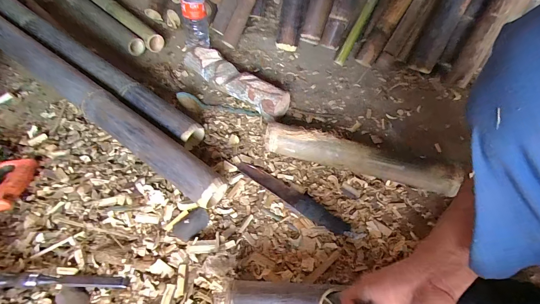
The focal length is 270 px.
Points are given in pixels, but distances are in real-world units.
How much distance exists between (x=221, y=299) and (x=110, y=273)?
0.626 ft

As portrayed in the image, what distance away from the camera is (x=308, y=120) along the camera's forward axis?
2.258ft

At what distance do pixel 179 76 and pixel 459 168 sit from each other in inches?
27.78

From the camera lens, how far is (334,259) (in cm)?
48.3

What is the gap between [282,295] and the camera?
1.279 feet

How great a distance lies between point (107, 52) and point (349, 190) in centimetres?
77.7

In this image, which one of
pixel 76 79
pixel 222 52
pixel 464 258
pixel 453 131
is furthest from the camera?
pixel 222 52

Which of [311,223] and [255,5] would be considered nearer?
[311,223]

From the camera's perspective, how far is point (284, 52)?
83.9 centimetres

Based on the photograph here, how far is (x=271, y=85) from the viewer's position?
65.7cm

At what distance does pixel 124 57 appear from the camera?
0.78 meters

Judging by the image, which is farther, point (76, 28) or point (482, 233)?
point (76, 28)

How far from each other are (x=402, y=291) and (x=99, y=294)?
448 millimetres

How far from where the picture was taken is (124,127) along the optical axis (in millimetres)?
536

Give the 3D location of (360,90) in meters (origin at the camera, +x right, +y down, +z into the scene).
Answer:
(0.251, -0.170, 0.759)

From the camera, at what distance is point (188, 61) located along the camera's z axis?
74.2 cm

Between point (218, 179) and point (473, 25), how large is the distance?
0.78 m

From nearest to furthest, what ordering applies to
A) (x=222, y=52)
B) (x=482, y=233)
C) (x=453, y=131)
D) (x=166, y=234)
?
(x=482, y=233)
(x=166, y=234)
(x=453, y=131)
(x=222, y=52)

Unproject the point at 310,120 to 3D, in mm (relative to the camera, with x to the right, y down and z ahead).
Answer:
(103, -79, 688)

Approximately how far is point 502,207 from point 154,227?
503mm

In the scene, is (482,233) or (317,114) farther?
(317,114)

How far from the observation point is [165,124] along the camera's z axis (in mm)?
576

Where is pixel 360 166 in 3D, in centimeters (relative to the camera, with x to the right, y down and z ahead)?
(18.5, 3.0, 56.0)
